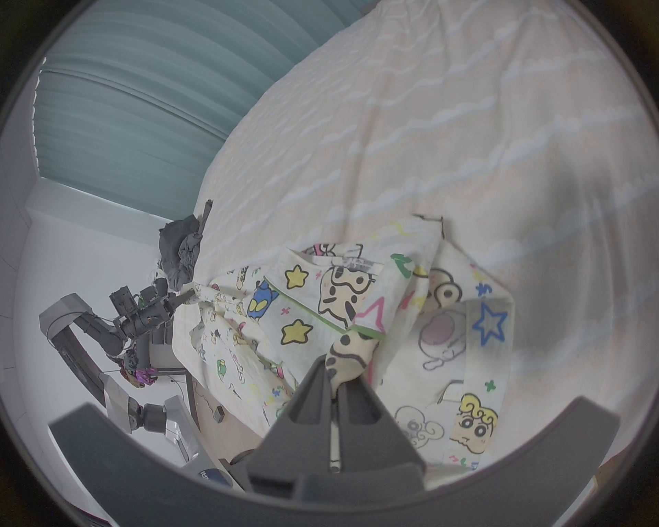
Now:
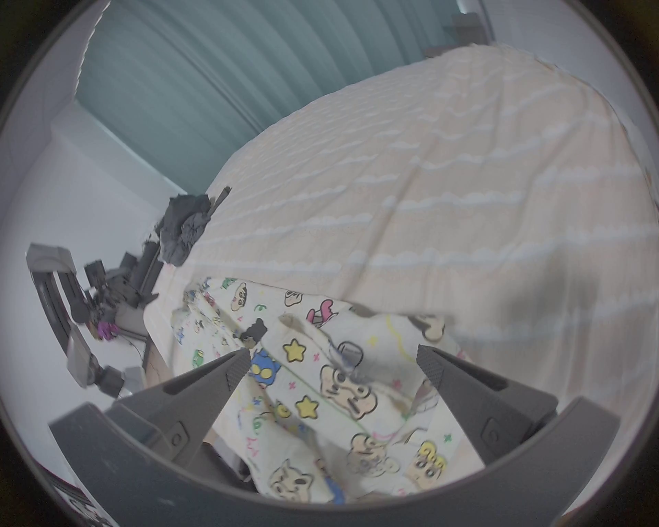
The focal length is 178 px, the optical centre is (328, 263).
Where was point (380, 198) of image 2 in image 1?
[346, 150]
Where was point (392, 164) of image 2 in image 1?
[351, 115]
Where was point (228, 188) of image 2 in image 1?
[209, 201]
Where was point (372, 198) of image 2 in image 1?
[339, 153]
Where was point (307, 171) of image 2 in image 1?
[274, 154]
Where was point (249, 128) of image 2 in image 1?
[216, 140]
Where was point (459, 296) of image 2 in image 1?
[458, 219]
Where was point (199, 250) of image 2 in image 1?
[200, 268]
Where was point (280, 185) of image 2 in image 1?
[253, 178]
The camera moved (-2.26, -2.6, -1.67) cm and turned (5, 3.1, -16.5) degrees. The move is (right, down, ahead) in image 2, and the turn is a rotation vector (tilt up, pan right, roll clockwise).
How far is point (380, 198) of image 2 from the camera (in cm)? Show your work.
Match in image 1: (346, 150)
Lens distortion: too large to triangulate
Depth ≈ 23.8 cm
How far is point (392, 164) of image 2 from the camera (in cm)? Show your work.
Match in image 1: (351, 115)
Lens distortion: too large to triangulate
Depth ≈ 25.5 cm
